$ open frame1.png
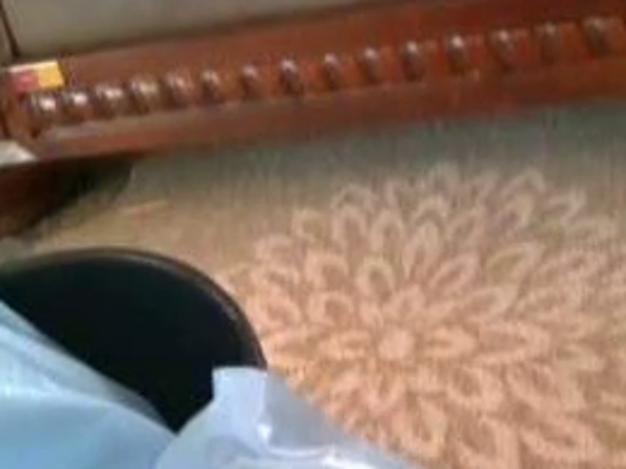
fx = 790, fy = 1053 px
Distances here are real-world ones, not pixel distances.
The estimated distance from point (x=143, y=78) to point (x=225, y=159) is one hundred eighty-five millimetres.
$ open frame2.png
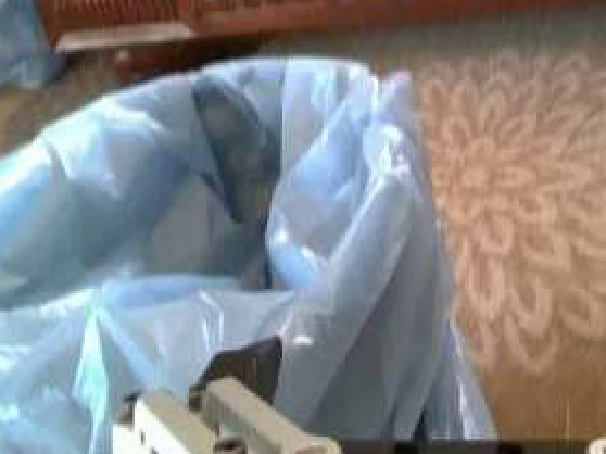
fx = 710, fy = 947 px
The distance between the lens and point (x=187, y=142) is four hundred forty-four millimetres.
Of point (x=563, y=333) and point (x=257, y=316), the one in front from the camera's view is point (x=257, y=316).
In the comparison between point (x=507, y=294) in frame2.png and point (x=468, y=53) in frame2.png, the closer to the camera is point (x=507, y=294) in frame2.png.
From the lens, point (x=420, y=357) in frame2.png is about two hundred ninety-five millimetres away.
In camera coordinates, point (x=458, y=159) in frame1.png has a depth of eight hundred twenty-two millimetres.
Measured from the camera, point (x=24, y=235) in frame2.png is three hundred eighty-six millimetres away.
